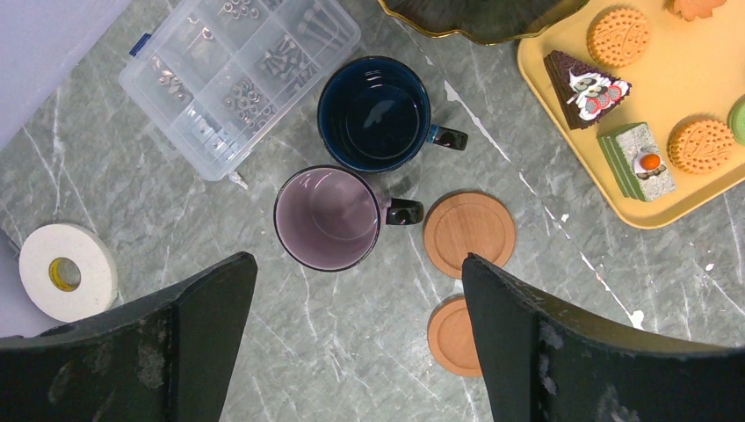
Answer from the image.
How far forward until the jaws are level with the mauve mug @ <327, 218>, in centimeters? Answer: 16.3 cm
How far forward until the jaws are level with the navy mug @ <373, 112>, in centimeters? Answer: 23.1 cm
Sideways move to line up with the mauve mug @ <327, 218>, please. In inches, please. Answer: left 1.6 in
